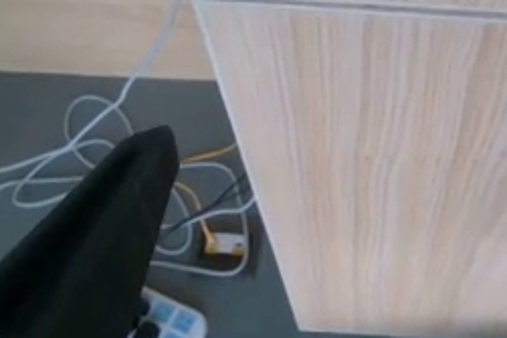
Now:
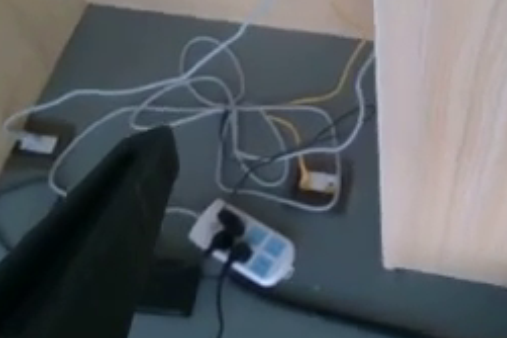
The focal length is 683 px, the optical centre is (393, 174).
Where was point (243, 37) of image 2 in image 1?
[131, 93]
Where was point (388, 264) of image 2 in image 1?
[303, 328]
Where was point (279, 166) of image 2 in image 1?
[182, 233]
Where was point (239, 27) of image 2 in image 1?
[125, 82]
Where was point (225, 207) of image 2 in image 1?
hidden
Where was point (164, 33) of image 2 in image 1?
[43, 95]
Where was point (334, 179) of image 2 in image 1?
[241, 239]
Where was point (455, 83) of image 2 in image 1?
[336, 181]
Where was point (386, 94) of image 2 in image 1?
[265, 194]
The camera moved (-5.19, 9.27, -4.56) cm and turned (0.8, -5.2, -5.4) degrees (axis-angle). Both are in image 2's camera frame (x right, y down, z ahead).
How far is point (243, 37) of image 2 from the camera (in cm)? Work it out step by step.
Same point in image 1: (131, 93)
Lens distortion: small
With the camera's turn undone = (131, 93) rotated by (-0.8, 5.2, 5.4) degrees = (208, 84)
Shift in y = 84 − 37 = 47 px
Pixels from centre = 84 − 174 = -90 px
Depth = (focal length × move down − pixels from centre × move ahead) / shift = (683 × 9.27 − (-90) × (-4.56)) / 47 = (6331.41 − 410.4) / 47 = 5921.01 / 47 = 126.0 cm
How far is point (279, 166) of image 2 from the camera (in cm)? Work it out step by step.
Same point in image 1: (182, 233)
Lens distortion: small
With the camera's turn undone = (182, 233) rotated by (-0.8, 5.2, 5.4) degrees = (243, 224)
Shift in y = 224 − 166 = 58 px
Pixels from centre = 224 − 174 = 50 px
Depth = (focal length × move down − pixels from centre × move ahead) / shift = (683 × 9.27 − 50 × (-4.56)) / 58 = (6331.41 − (-228)) / 58 = 6559.41 / 58 = 113.1 cm
